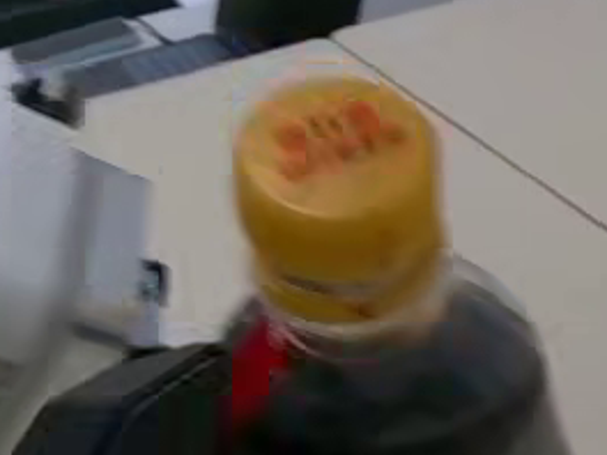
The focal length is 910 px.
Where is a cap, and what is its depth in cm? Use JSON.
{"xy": [336, 191], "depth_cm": 11.7}
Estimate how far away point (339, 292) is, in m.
0.124
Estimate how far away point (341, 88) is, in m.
0.127
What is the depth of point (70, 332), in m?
0.126
